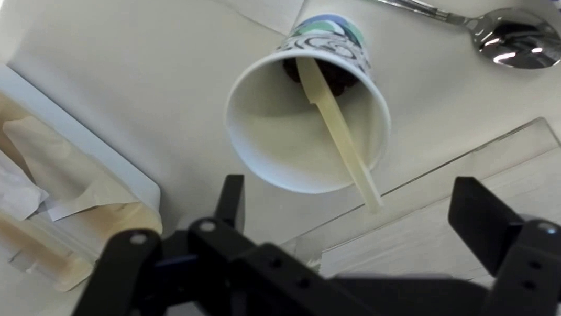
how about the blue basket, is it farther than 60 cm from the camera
I can't find the blue basket in this picture.
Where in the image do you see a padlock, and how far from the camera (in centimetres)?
This photo doesn't show any padlock.
